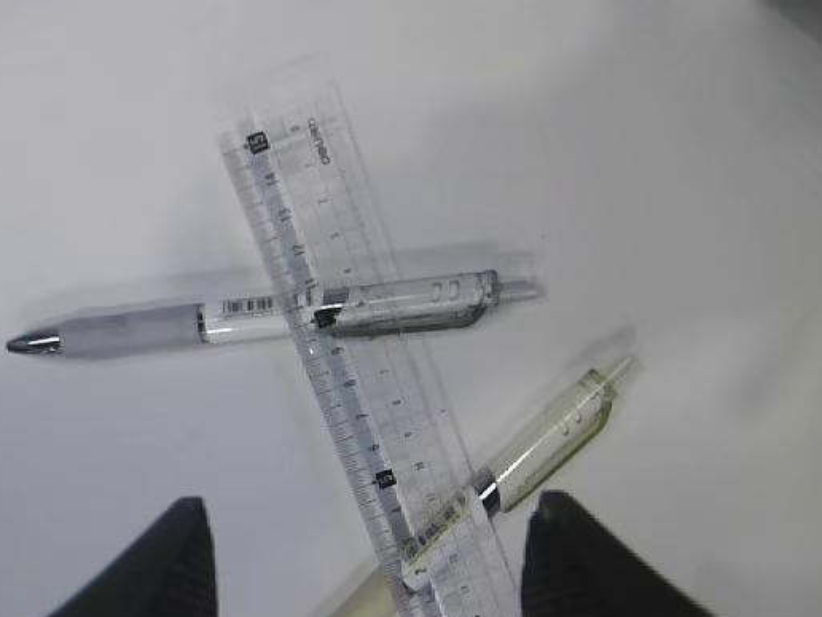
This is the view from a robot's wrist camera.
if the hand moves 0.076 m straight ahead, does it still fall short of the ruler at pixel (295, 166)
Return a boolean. true
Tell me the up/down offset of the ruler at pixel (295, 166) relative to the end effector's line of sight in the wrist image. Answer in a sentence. Go 0.030 m up.
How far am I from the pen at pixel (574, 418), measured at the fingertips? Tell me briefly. Around 0.122 m, I'd say.
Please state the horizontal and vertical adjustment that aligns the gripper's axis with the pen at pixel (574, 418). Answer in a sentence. Shift 0.062 m right and 0.038 m down.
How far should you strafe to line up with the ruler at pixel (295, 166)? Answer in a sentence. That's 0.018 m left.
